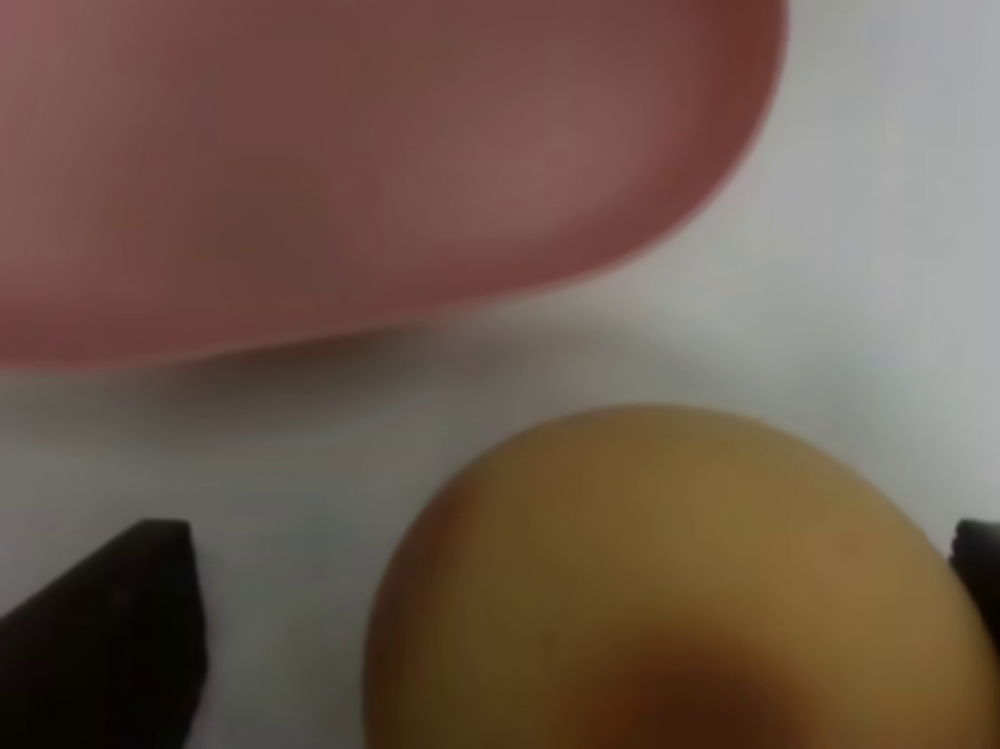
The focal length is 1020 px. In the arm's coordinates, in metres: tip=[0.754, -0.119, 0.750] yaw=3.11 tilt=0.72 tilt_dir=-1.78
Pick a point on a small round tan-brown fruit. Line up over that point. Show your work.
Small round tan-brown fruit: pixel (682, 577)
Where the gripper would land: (581, 610)
Gap right in the image ≈ 0.001 m
Gap up in the image ≈ 0.000 m
Image right, in the arm's axes = (cos(yaw), sin(yaw)) = (cos(3.11), sin(3.11)) = (-1.000, 0.032)
Image up, in the arm's axes = (-sin(yaw), cos(yaw)) = (-0.032, -1.000)
Move = gap right × image right + gap up × image up = 0.001 × (-1.000, 0.032) + 0.000 × (-0.032, -1.000) = (-0.001, 0.000) m
New position = tip + move = (0.754, -0.119) + (-0.001, 0.000) = (0.753, -0.119) m
Length of the move = √((-0.001)² + 0.000²) = 0.001 m
Lined up before the move (within 0.02 m)? 0.001 < 0.02, so yes
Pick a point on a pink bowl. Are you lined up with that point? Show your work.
Pink bowl: pixel (341, 137)
Where the gripper would land: (581, 610)
Gap right in the image ≈ -0.031 m
Gap up in the image ≈ 0.061 m
Image right, in the arm's axes = (cos(yaw), sin(yaw)) = (cos(3.11), sin(3.11)) = (-1.000, 0.032)
Image up, in the arm's axes = (-sin(yaw), cos(yaw)) = (-0.032, -1.000)
Move = gap right × image right + gap up × image up = -0.031 × (-1.000, 0.032) + 0.061 × (-0.032, -1.000) = (0.029, -0.062) m
New position = tip + move = (0.754, -0.119) + (0.029, -0.062) = (0.783, -0.181) m
Length of the move = √(0.029² + (-0.062)²) = 0.068 m
Lined up (within 0.02 m)? 0.068 ≥ 0.02, so no
